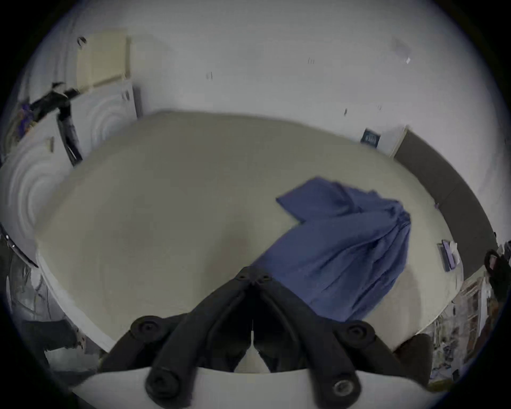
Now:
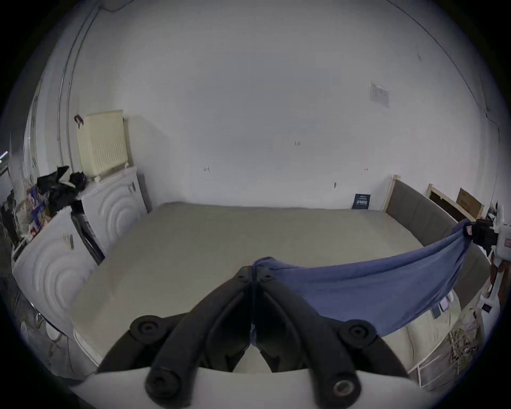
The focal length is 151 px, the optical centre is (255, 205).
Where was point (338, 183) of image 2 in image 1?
[349, 111]
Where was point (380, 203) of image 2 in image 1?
[389, 147]
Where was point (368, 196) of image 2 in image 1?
[378, 137]
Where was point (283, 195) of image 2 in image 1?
[289, 109]
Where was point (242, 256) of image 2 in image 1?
[237, 142]
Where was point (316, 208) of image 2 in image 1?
[322, 131]
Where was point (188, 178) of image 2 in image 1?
[187, 84]
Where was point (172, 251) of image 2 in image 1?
[156, 139]
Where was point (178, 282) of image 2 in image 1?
[154, 161]
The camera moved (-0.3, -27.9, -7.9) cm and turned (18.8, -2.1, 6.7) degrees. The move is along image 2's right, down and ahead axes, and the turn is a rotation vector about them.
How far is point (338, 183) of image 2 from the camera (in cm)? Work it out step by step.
In image 1: (349, 111)
Lens distortion: too large to triangulate
Depth ≈ 103.7 cm
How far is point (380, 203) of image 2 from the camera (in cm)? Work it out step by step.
In image 1: (389, 147)
Lens distortion: too large to triangulate
Depth ≈ 107.9 cm
